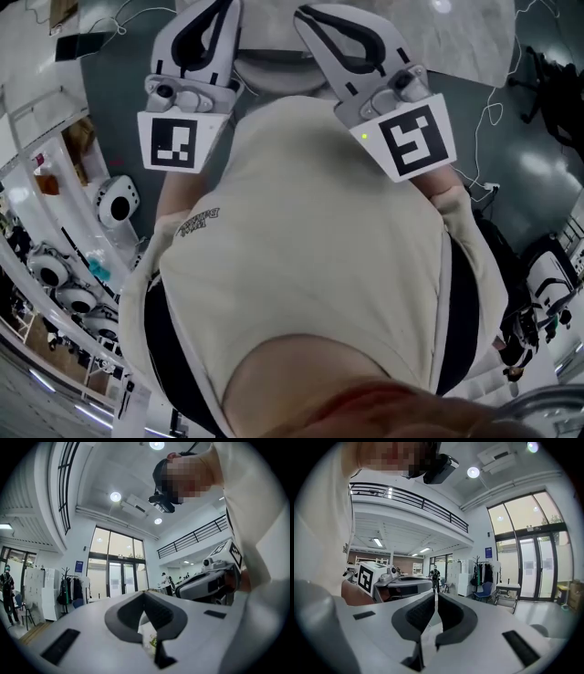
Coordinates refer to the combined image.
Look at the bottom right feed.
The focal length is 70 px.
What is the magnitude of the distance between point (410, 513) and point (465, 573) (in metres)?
3.03

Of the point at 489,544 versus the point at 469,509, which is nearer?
the point at 489,544

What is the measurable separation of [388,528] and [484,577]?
409.9cm

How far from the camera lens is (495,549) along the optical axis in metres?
2.33

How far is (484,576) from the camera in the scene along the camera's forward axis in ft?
7.47

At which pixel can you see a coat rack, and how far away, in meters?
(478, 573), 2.345 meters

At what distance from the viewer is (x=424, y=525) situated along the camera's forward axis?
5.745 ft

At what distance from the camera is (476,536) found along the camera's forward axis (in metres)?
3.03

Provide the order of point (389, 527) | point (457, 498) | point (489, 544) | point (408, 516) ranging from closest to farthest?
point (408, 516)
point (389, 527)
point (489, 544)
point (457, 498)

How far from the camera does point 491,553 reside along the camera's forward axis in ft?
7.91

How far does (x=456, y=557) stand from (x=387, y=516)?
3639 millimetres

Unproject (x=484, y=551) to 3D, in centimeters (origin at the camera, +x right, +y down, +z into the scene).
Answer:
(205.5, -35.8, 267.0)

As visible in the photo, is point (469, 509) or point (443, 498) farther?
point (469, 509)

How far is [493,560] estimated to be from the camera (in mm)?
2351

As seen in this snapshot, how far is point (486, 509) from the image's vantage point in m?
2.57

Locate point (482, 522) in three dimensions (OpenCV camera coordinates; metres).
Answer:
(2.183, -1.793, 2.754)

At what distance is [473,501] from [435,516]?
2.72 m

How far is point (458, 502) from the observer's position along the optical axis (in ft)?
10.23
